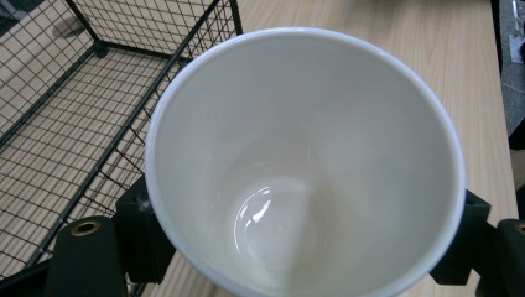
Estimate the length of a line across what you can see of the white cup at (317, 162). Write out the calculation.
Physical size ≈ 6.1 cm
Opposite edges: (145, 162), (463, 162)
Size in the image = 463 - 145 = 318 px
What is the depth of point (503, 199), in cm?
20.7
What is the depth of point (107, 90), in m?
0.296
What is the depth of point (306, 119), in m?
0.092
